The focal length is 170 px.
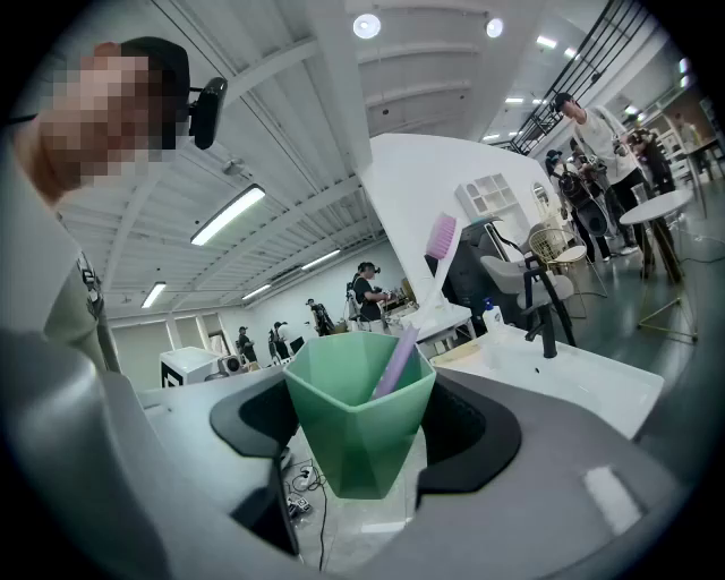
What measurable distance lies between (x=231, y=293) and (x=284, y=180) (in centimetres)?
411.3

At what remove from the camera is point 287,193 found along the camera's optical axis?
6.897ft

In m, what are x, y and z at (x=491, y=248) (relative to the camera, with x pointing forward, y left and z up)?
(1.283, -1.120, 0.309)

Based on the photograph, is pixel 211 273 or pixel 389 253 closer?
pixel 211 273

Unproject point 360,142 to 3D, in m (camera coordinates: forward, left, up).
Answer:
(1.483, 0.021, 1.470)

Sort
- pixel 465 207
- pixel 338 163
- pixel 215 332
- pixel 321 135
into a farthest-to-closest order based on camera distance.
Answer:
pixel 215 332 > pixel 465 207 > pixel 338 163 > pixel 321 135

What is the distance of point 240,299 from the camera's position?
4.682 metres

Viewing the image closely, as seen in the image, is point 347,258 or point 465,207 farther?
point 347,258

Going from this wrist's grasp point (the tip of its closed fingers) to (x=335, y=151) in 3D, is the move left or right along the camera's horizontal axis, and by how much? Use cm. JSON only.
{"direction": "left", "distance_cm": 32.2}

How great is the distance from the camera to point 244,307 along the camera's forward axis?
190.97 inches

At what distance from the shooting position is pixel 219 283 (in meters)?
3.596

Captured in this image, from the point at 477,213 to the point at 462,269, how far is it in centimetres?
163.9

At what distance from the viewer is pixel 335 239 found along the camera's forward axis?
4.150 metres

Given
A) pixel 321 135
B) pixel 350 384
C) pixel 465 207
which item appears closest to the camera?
pixel 350 384

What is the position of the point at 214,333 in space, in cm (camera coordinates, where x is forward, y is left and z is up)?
(427.2, 461.9, -155.0)

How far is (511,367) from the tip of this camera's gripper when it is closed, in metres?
0.698

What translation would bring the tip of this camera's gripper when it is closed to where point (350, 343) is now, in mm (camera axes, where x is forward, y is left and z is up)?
(13, 2, 10)

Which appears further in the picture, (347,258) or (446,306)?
(347,258)

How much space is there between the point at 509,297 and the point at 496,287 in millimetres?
155

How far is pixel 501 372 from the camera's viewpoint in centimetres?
48.7

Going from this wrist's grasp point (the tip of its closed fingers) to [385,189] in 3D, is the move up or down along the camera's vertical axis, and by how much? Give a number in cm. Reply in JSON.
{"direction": "up", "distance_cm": 118.7}

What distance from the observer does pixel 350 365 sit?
0.387 ft

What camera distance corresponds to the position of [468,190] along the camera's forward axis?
7.902ft

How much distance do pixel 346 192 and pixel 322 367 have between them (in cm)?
268.2

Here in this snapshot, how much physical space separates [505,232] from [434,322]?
112.6 cm

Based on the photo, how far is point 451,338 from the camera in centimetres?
173.4

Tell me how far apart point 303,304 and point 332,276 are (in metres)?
1.165
